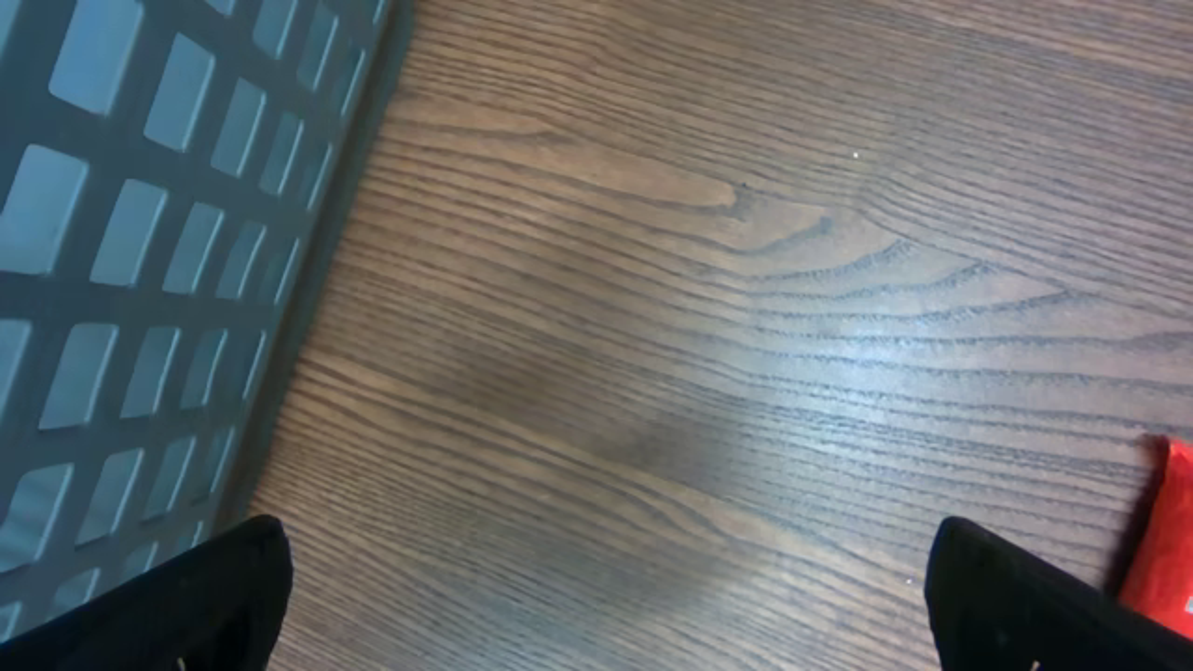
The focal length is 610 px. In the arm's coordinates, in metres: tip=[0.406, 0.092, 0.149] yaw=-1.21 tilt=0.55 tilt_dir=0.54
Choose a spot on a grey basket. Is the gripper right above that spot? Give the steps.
Grey basket: at (192, 109)
Where the gripper would land: (637, 449)
Gap right in the picture ≈ -0.103 m
Gap up in the picture ≈ 0.092 m
Picture right, in the arm's axes = (cos(yaw), sin(yaw)) = (cos(-1.21), sin(-1.21)) = (0.353, -0.936)
Picture up, in the arm's axes = (-sin(yaw), cos(yaw)) = (0.936, 0.353)
Move = gap right × picture right + gap up × picture up = -0.103 × (0.353, -0.936) + 0.092 × (0.936, 0.353) = (0.050, 0.129) m
Goal = tip + move = (0.406, 0.092) + (0.050, 0.129) = (0.456, 0.221) m
Distance to move = √(0.050² + 0.129²) = 0.138 m
Lined up (within 0.02 m)? 0.138 ≥ 0.02, so no
